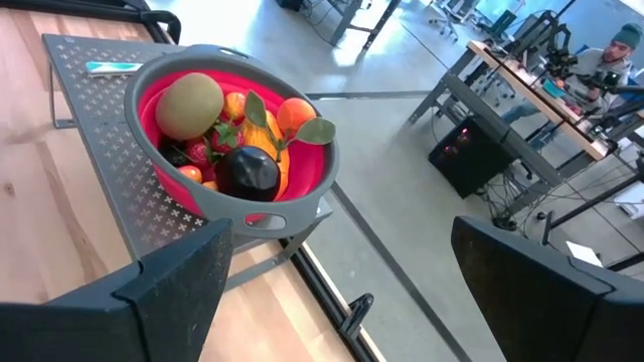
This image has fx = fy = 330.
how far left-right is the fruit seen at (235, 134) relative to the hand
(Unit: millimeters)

Looks like 97 mm to the left.

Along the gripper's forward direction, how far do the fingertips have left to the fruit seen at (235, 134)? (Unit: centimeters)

23.1 cm from the fingertips.

